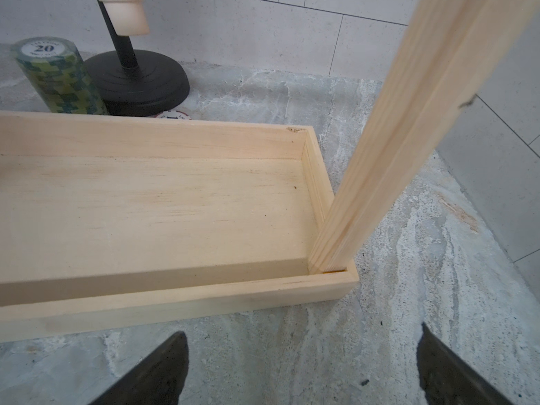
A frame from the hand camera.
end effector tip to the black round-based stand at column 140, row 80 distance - 31.2 centimetres
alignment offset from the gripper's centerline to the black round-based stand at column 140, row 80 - 18.3 centimetres left and 9.3 centimetres up
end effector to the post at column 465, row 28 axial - 0.5 centimetres
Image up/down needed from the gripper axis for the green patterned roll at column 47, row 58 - up
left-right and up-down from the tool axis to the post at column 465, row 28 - 3.9 centimetres right and 9.9 centimetres up
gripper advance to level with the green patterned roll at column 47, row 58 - 14.1 centimetres
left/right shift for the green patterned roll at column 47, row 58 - 19.1 centimetres left
